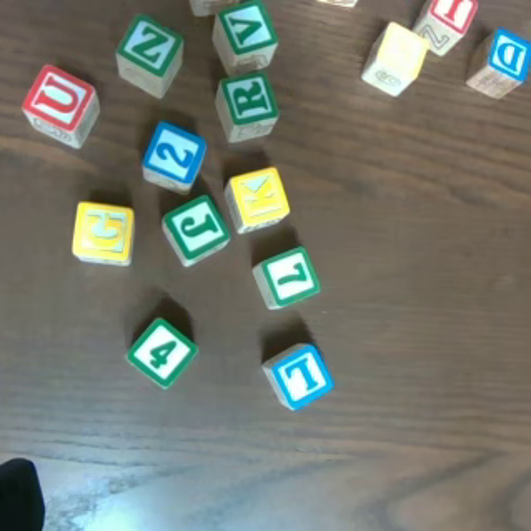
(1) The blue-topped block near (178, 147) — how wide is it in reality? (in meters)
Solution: Probably around 0.031m.
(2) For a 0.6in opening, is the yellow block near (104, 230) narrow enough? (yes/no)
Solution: no
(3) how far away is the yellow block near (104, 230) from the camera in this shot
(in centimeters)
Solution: I'd say 30.2cm.
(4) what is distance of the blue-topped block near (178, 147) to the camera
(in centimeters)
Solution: About 31.5cm.
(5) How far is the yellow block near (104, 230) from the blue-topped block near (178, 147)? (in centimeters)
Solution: I get 6.5cm.
